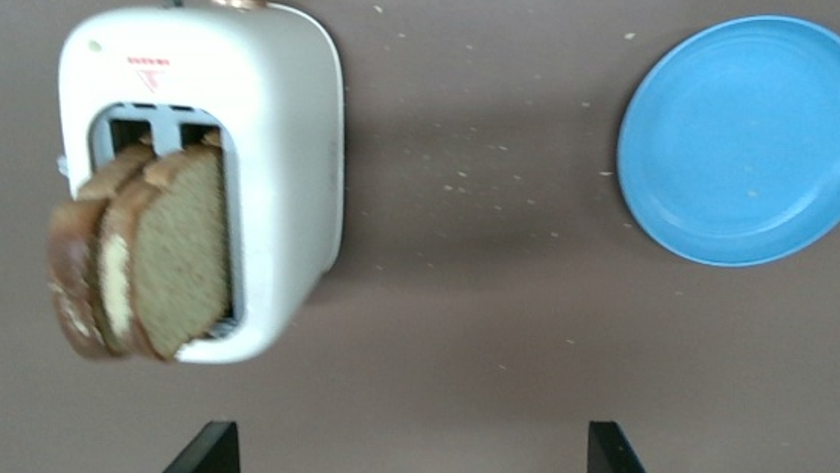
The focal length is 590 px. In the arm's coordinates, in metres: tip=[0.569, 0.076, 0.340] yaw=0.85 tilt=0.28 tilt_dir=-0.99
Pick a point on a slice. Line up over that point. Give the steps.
Slice: at (165, 279)
Spot straight below the gripper: (470, 137)
Gap right in the picture: about -0.153 m
Gap up in the picture: about -0.024 m
Picture right, in the arm's axes = (cos(yaw), sin(yaw)) = (cos(0.85), sin(0.85)) = (0.660, 0.751)
Picture up, in the arm's axes = (-sin(yaw), cos(yaw)) = (-0.751, 0.660)
Move = gap right * picture right + gap up * picture up = -0.153 * (0.660, 0.751) + (-0.024) * (-0.751, 0.660) = (-0.083, -0.131) m
New position = tip + move = (0.569, 0.076) + (-0.083, -0.131) = (0.486, -0.055) m
Distance to move = sqrt((-0.083)^2 + (-0.131)^2) = 0.155 m
Lined up before moving (within 0.02 m)? 0.155 >= 0.02, so no
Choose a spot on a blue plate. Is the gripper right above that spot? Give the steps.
Blue plate: at (750, 141)
Spot straight below the gripper: (470, 137)
Gap right in the picture: about 0.227 m
Gap up in the picture: about -0.003 m
Picture right, in the arm's axes = (cos(yaw), sin(yaw)) = (cos(0.85), sin(0.85)) = (0.660, 0.751)
Picture up, in the arm's axes = (-sin(yaw), cos(yaw)) = (-0.751, 0.660)
Move = gap right * picture right + gap up * picture up = 0.227 * (0.660, 0.751) + (-0.003) * (-0.751, 0.660) = (0.152, 0.168) m
New position = tip + move = (0.569, 0.076) + (0.152, 0.168) = (0.721, 0.244) m
Distance to move = sqrt(0.152^2 + 0.168^2) = 0.227 m
Lined up (within 0.02 m)? 0.227 >= 0.02, so no
